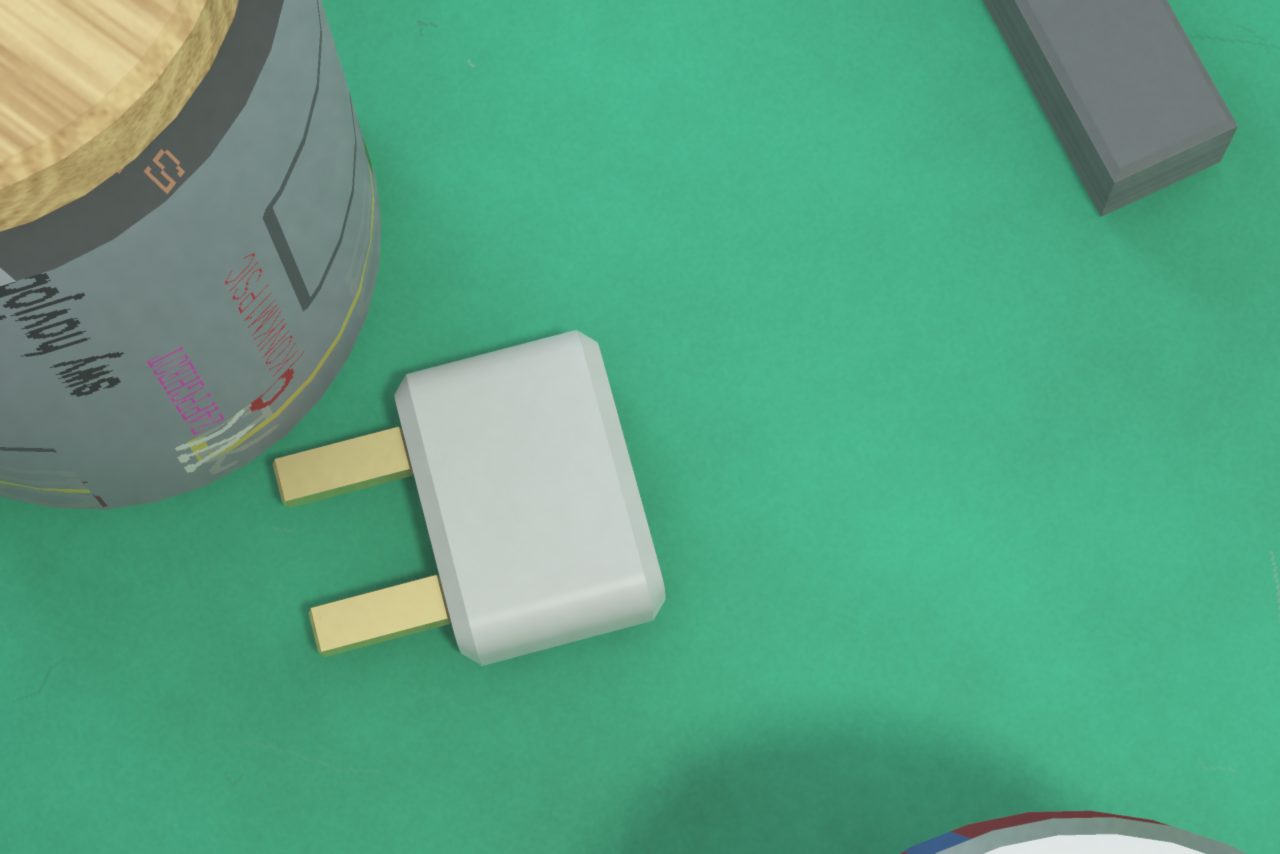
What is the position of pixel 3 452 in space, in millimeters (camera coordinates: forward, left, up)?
(383, 83, -3)

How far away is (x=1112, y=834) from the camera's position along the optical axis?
0.983 feet

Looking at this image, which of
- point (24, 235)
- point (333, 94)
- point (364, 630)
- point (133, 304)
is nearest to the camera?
point (24, 235)

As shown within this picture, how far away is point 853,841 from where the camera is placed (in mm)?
405

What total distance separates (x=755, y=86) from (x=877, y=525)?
6.9 cm

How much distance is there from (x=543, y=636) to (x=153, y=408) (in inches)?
2.50

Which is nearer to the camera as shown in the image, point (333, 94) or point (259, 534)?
point (333, 94)

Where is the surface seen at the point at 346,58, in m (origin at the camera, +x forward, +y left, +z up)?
(0.436, 0.044, 0.055)

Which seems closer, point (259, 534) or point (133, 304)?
point (133, 304)

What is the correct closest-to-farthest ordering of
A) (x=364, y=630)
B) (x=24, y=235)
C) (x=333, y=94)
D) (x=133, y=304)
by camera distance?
(x=24, y=235)
(x=133, y=304)
(x=333, y=94)
(x=364, y=630)

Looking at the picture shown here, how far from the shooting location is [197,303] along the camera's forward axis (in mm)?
351

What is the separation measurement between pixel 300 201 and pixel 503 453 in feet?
0.190

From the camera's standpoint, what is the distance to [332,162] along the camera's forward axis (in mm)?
372

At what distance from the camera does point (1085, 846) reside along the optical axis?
0.299 metres

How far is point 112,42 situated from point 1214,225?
186 millimetres

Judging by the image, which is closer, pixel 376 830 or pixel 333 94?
pixel 333 94

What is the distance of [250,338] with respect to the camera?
37.4 cm

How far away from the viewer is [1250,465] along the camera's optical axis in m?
0.418

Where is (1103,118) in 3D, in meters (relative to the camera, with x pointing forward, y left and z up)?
(0.414, -0.065, 0.043)

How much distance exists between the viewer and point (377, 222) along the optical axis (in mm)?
418

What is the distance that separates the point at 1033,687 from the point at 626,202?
0.092 meters

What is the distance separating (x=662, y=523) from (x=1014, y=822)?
0.109 metres

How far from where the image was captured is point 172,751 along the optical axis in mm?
410
